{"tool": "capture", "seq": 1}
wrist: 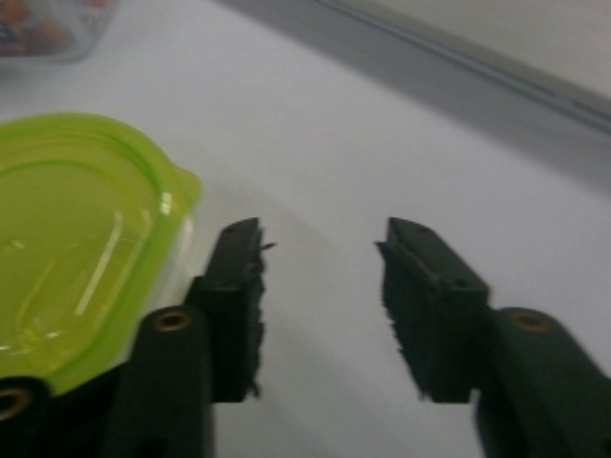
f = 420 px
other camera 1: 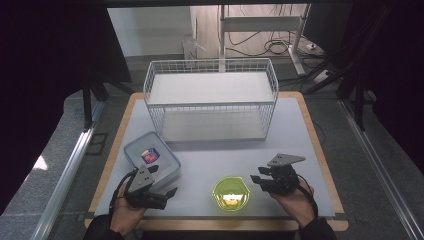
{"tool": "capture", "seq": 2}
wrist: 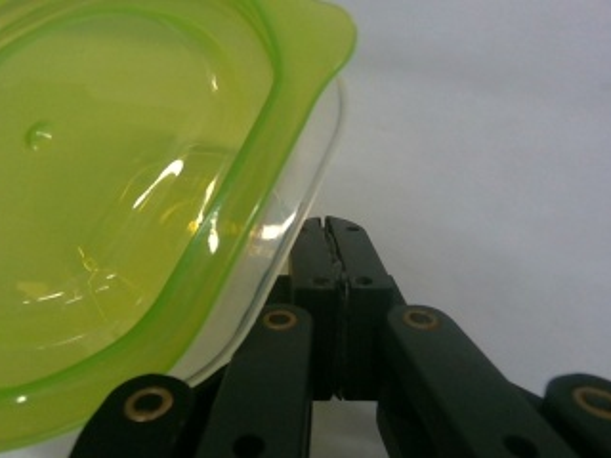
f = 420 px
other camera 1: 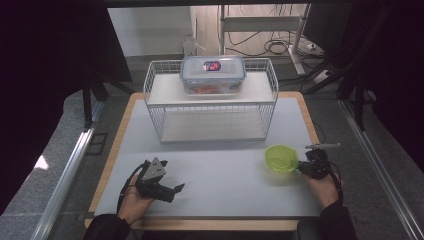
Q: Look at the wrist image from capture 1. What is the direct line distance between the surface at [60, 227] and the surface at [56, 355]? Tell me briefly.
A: Estimated: 50 millimeters.
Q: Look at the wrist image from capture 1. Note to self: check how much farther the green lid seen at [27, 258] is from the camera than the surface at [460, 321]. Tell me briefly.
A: Around 58 millimeters deeper.
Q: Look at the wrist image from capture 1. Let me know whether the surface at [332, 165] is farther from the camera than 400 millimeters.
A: No.
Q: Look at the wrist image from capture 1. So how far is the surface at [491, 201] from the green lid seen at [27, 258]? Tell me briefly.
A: roughly 187 millimeters
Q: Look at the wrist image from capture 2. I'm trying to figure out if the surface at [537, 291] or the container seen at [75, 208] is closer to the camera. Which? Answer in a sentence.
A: It's the surface at [537, 291].
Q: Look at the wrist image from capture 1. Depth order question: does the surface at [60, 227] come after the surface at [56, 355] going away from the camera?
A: Yes.
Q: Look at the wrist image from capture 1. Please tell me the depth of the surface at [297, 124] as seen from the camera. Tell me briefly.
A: Somewhere near 223 millimeters.
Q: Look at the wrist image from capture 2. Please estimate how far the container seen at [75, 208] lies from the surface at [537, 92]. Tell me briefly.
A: 158 millimeters or so.
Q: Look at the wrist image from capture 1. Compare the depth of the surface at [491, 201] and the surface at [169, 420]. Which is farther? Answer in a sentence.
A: The surface at [491, 201] is farther.
